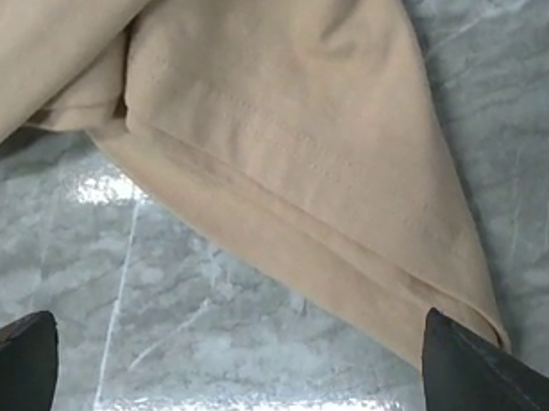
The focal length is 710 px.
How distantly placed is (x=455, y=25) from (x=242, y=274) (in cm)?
11.3

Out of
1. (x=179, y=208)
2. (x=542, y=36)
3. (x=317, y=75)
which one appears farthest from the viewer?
(x=179, y=208)

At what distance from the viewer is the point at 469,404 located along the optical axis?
0.112 m

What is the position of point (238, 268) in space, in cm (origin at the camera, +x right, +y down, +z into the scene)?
(-1.3, 2.4, 26.1)

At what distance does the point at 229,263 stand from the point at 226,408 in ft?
0.180

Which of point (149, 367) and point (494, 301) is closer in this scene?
point (494, 301)

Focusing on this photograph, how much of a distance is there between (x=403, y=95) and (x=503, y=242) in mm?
58

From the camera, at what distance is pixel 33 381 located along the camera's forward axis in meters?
0.130

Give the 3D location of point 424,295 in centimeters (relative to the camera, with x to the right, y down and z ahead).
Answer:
(5.0, 3.0, 23.4)

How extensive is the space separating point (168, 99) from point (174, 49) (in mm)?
17

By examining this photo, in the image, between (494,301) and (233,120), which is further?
(233,120)

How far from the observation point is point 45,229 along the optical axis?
0.293 m

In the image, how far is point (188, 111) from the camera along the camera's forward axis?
251 mm

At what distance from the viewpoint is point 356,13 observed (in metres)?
0.242

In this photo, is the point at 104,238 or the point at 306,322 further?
the point at 104,238

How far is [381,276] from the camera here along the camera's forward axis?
0.239 metres

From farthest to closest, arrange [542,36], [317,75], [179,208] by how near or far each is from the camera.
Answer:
[179,208] > [317,75] > [542,36]

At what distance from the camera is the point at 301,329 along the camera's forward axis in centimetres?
25.2

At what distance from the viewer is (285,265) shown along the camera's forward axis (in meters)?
0.253

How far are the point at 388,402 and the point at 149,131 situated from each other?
0.417 ft

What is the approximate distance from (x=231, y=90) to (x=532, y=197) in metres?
0.110

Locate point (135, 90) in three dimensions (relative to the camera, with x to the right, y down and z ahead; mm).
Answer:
(-49, -40, 247)

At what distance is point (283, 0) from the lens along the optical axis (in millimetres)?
248
